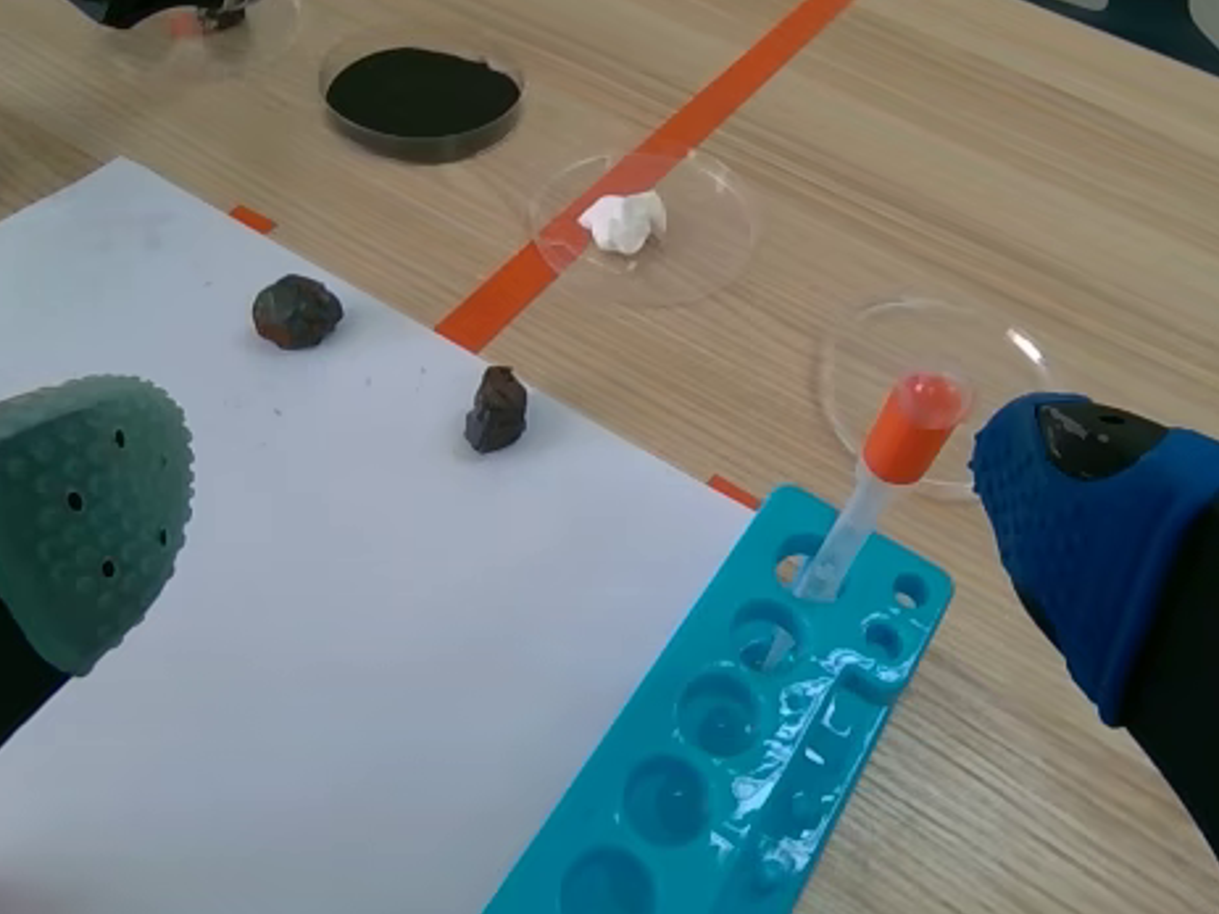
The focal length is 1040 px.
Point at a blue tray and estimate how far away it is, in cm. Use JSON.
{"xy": [667, 857], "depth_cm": 20.5}
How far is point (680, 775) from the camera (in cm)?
21.6
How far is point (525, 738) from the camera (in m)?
0.290
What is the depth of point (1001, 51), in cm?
54.2
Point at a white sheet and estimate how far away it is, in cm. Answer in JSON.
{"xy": [327, 593], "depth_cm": 31.0}
